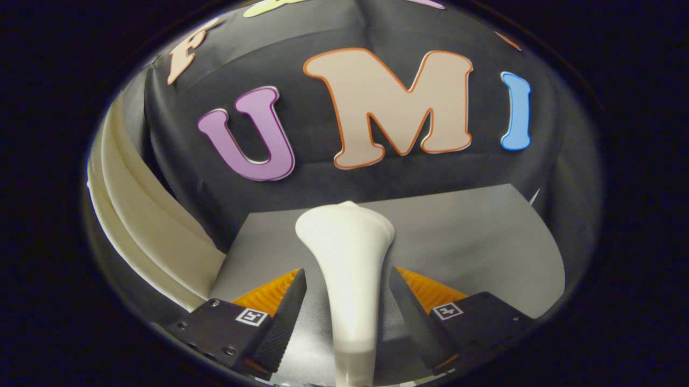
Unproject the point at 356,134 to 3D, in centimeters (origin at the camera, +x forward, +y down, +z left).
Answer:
(31.6, -13.9, -1.3)

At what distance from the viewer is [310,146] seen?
343 millimetres

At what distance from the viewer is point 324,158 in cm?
36.5

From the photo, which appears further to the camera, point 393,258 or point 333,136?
point 333,136

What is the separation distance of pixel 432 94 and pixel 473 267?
1.134 ft

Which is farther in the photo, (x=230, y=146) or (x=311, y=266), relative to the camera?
(x=230, y=146)

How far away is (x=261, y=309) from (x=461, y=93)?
45.7cm

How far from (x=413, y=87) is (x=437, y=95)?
0.175 ft

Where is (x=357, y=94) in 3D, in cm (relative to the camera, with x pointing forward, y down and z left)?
(25.6, -20.9, -1.4)

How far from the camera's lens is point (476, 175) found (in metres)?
0.382

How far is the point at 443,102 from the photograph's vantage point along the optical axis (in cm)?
25.6

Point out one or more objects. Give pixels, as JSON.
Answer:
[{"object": "grey tabletop", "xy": [474, 237]}, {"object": "white garment steamer", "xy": [347, 258]}]

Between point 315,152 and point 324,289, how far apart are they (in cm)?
29.8

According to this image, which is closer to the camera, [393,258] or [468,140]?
[393,258]

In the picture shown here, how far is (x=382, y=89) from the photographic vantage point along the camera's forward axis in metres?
0.245

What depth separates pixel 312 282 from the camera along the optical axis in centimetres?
20.8

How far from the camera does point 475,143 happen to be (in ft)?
1.031

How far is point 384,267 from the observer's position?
0.212 meters
